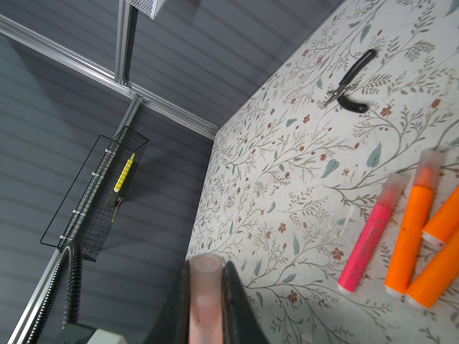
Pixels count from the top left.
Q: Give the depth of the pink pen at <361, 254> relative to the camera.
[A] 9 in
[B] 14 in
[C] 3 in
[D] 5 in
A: A
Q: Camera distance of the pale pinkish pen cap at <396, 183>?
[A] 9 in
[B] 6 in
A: A
